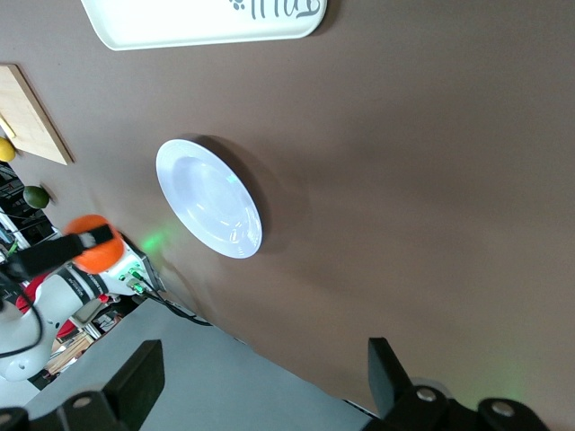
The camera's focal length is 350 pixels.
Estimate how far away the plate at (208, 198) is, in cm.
54.2
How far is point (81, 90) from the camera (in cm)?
65.3
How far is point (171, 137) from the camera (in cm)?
56.8
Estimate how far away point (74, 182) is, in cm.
99.0
